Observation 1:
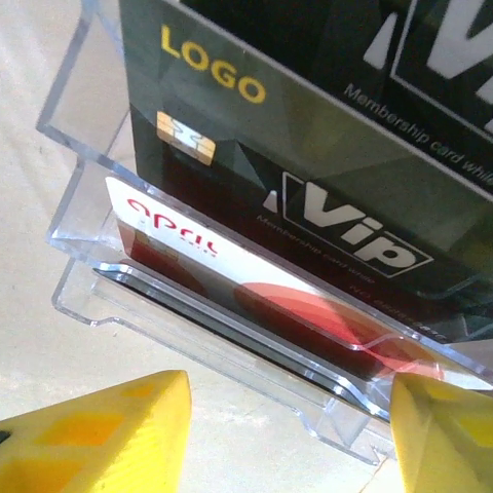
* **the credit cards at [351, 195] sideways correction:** right by 0.9 centimetres
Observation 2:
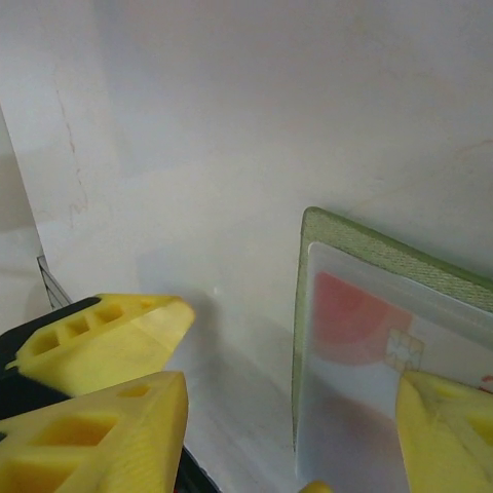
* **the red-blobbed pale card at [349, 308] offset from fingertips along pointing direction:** 1.7 centimetres
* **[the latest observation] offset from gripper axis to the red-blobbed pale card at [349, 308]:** right by 1.5 centimetres / up by 1.1 centimetres
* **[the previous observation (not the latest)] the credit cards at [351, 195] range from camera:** 6.6 centimetres
